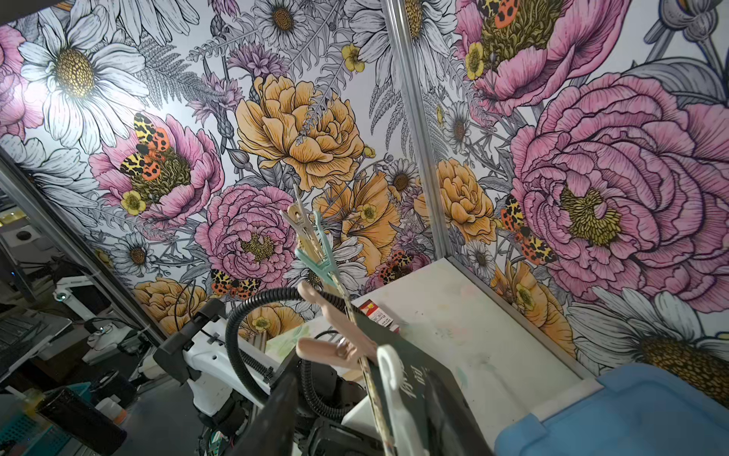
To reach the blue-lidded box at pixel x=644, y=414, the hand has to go right.
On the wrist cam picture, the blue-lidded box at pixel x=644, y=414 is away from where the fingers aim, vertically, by 209 mm down.
